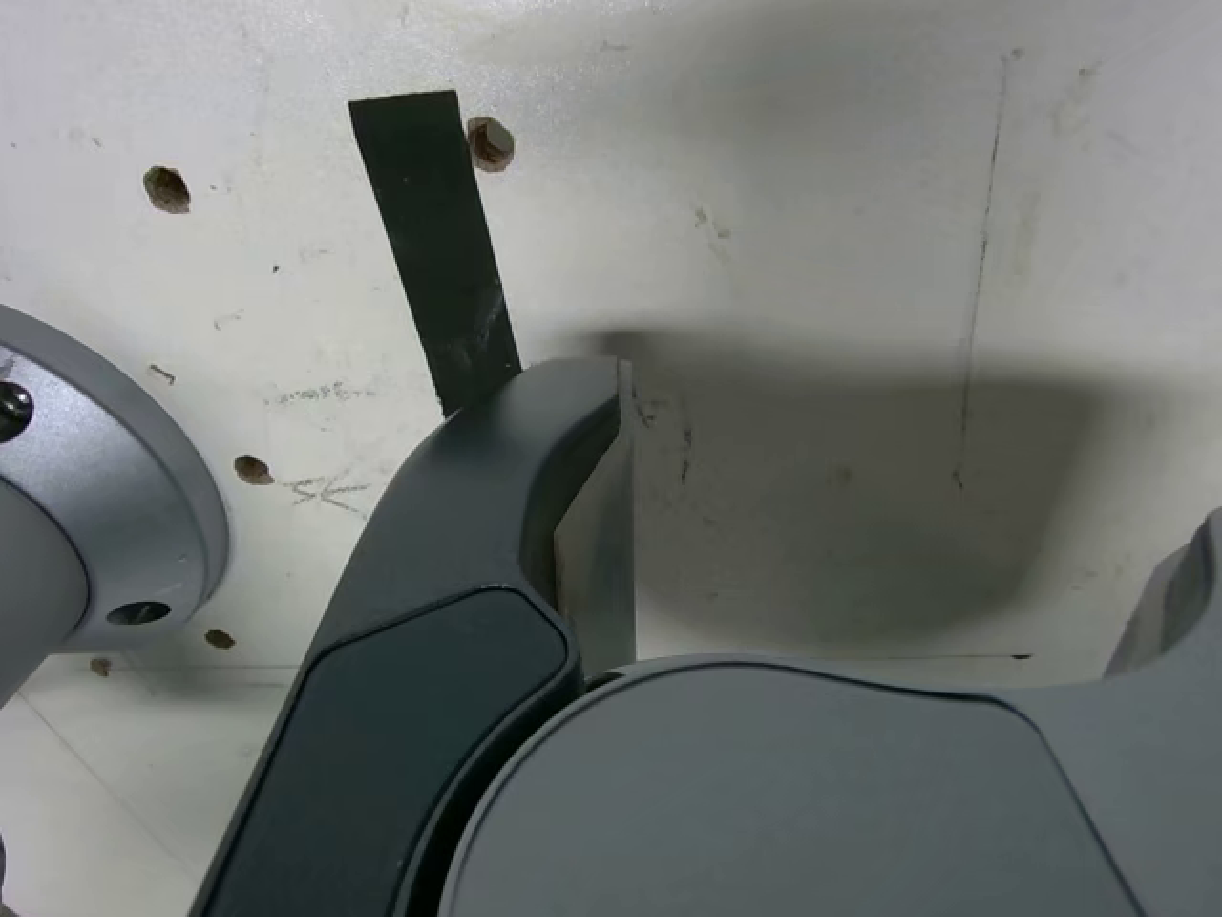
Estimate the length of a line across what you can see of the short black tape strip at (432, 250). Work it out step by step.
Actual span ~ 2.0 cm
Opposite edges: (395, 259), (490, 237)
Span in the image = sqrt((490 - 395)**2 + (259 - 237)**2) = 98 px
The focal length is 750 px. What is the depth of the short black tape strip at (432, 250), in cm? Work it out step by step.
Distance = focal length * actual span / span in the image = 750 * 2.0 / 98 = 15.3 cm
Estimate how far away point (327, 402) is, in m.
0.170
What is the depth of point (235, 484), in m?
0.185
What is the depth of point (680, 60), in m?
0.124
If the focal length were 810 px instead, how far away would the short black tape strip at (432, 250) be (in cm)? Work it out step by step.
Distance = focal length * actual span / span in the image = 810 * 2.0 / 98 = 16.5 cm
